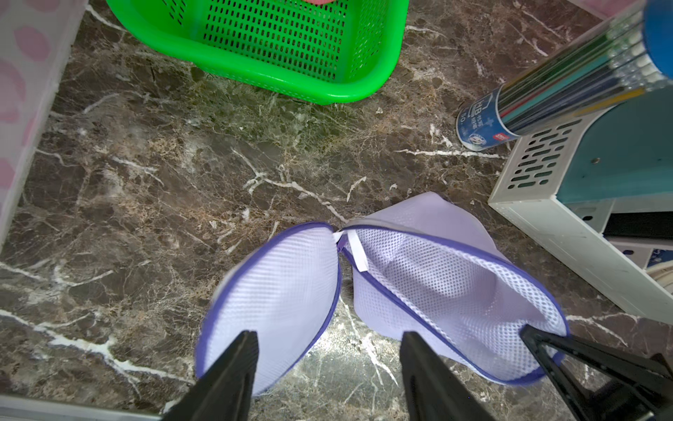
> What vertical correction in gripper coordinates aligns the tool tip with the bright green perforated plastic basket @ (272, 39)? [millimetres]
135 millimetres up
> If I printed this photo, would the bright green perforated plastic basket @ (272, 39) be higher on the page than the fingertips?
yes
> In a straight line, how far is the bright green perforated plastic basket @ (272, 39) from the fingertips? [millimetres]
338 millimetres
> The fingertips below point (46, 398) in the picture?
no
